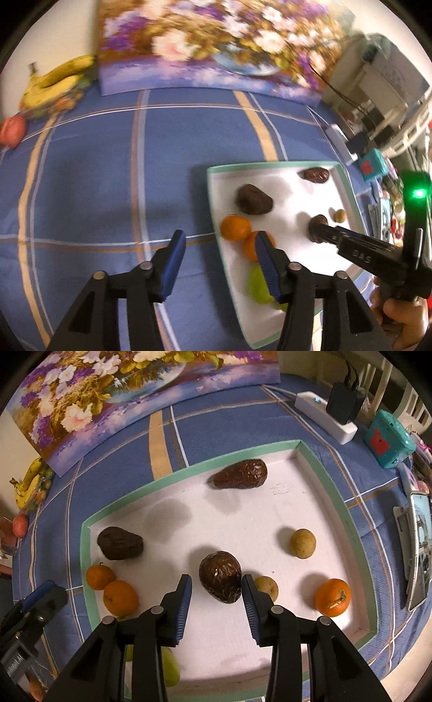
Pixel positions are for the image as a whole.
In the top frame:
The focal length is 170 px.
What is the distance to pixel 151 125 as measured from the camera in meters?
0.235

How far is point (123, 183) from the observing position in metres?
0.191

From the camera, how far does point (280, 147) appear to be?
28.0cm

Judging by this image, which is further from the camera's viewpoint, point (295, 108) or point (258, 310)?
point (295, 108)

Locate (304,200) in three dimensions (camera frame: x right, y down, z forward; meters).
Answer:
(0.144, 0.018, 0.252)

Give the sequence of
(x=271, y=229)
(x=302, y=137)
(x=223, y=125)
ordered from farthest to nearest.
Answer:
1. (x=302, y=137)
2. (x=223, y=125)
3. (x=271, y=229)

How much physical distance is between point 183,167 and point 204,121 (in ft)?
0.324

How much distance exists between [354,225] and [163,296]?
363mm

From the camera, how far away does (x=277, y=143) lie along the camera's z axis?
0.282 m

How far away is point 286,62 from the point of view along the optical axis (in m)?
0.283

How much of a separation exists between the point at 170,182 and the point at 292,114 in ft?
1.099

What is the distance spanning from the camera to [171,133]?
238 millimetres

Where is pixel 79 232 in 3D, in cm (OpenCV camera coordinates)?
(-17.6, 5.4, 15.1)

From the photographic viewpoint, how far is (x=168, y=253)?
3.38 inches

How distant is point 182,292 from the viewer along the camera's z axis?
0.526 feet

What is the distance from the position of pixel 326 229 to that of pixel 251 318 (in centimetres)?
15.1

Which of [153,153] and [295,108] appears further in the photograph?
[295,108]

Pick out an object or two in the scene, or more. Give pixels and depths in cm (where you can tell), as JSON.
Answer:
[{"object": "green fruit", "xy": [257, 286], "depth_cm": 15.4}, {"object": "red fruit", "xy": [12, 130]}]
